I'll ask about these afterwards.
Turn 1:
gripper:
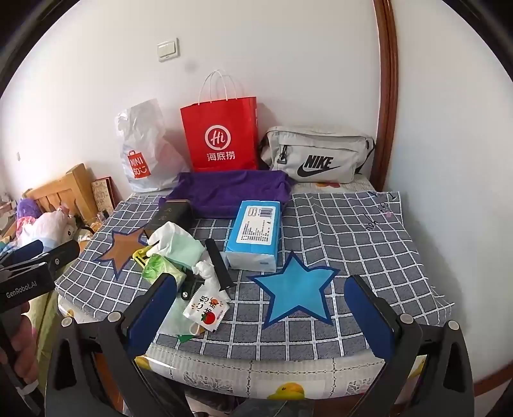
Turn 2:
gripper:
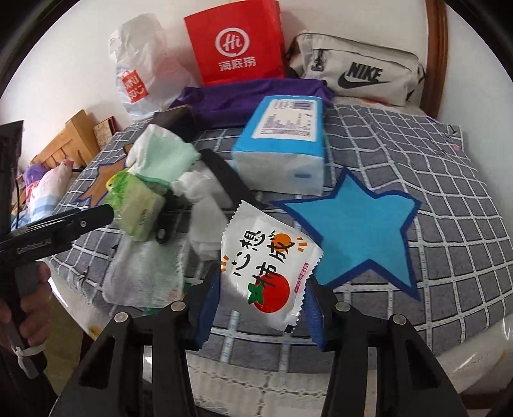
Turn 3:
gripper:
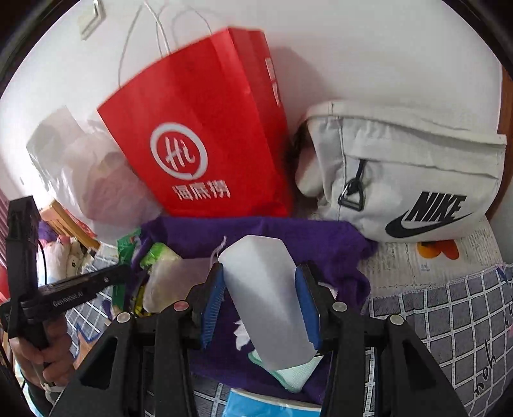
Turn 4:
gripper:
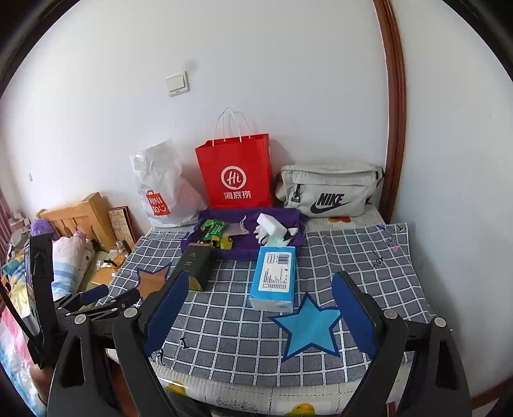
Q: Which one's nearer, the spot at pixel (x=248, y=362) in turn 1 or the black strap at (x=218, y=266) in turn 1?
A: spot at pixel (x=248, y=362) in turn 1
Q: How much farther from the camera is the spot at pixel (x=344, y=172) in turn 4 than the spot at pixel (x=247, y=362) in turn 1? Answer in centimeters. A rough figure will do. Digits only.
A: 36
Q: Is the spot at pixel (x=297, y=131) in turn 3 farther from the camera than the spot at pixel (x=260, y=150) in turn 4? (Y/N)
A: N
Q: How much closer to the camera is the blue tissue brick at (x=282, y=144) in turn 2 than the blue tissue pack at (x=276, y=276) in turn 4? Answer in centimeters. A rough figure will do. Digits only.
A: 24
